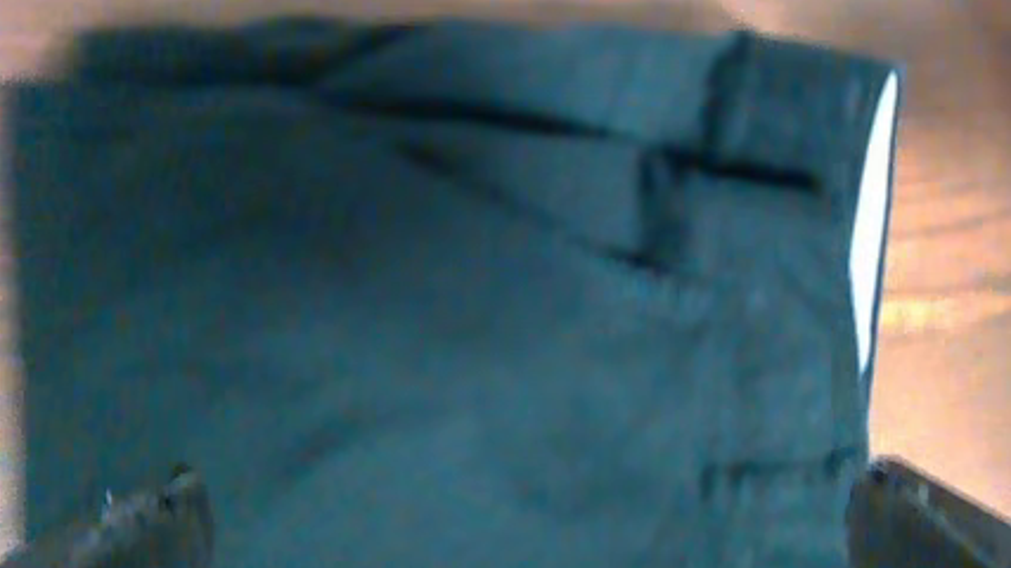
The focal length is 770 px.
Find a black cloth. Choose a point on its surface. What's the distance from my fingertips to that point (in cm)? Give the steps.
Where the fingertips would meet: pixel (527, 503), depth ≈ 9.5 cm
Black cloth: pixel (436, 256), depth ≈ 23.7 cm
Ahead = object depth - fingertip depth = 23.7 - 9.5 = 14.2 cm
Right of the fingertips ≈ -2.9 cm
Down from the fingertips ≈ -2.6 cm
Straight-line distance = √(ahead² + right² + down²) = √(14.2² + (-2.9)² + (-2.6)²) = 14.7 cm
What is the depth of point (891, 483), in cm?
8.9
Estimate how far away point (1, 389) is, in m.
0.208
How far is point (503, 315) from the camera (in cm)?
24.0
